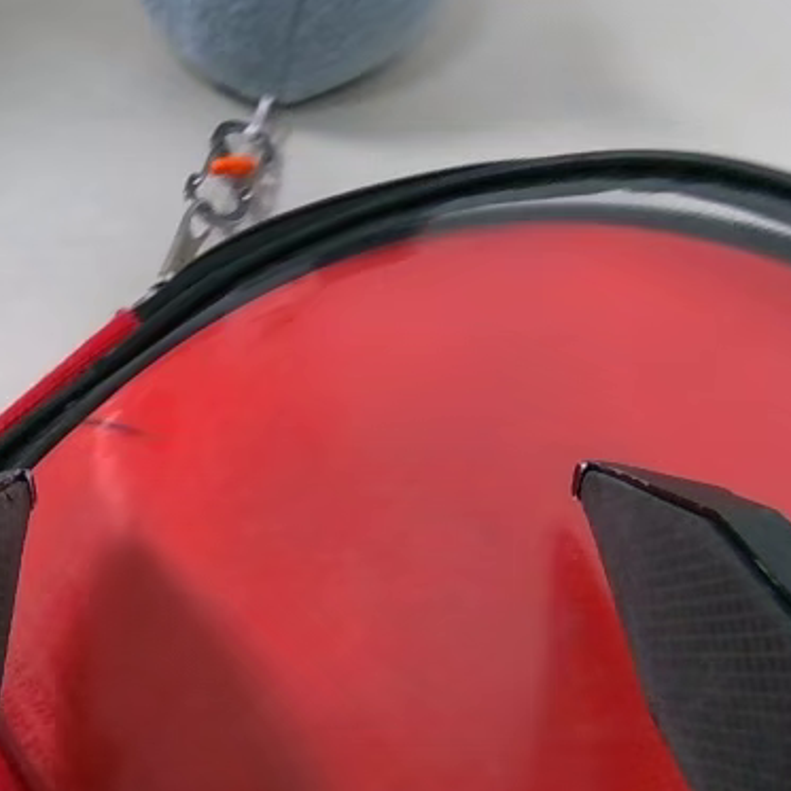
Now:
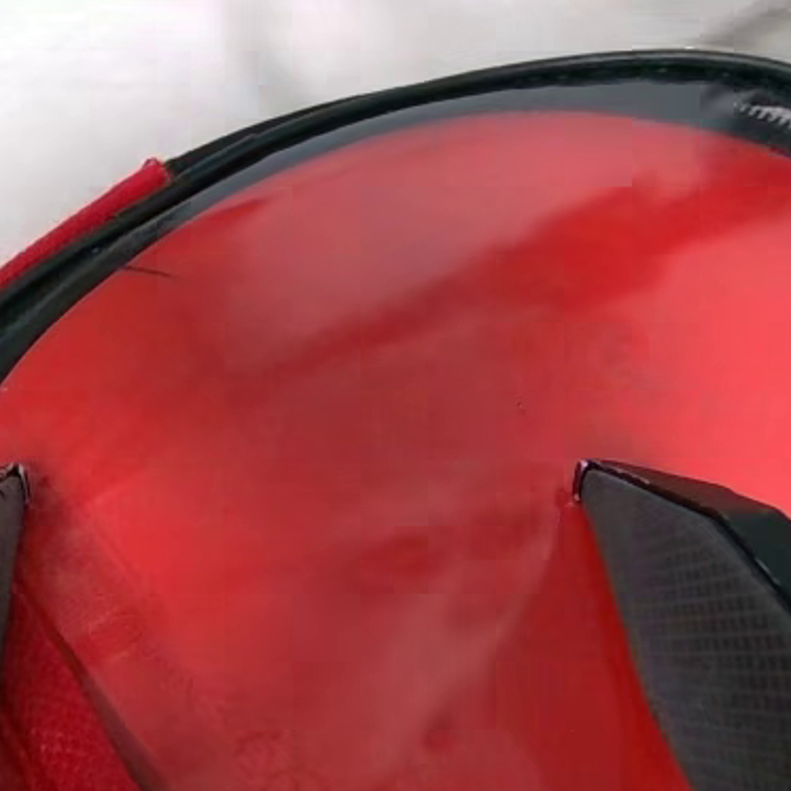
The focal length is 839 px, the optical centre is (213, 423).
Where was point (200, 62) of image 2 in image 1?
hidden
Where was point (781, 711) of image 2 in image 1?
on the gripper
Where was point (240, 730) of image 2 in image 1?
out of view
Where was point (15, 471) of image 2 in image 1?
on the gripper
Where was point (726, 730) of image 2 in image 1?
on the gripper
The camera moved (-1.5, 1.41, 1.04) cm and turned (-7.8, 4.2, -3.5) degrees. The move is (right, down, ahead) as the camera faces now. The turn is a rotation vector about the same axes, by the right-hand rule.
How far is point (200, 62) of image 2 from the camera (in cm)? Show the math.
Same point in image 1: hidden, so can't triangulate
Depth by eye ≈ 16.2 cm
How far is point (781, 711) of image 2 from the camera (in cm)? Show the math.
Same point in image 1: it moves with the camera, so can't triangulate
Depth by eye ≈ 6.7 cm
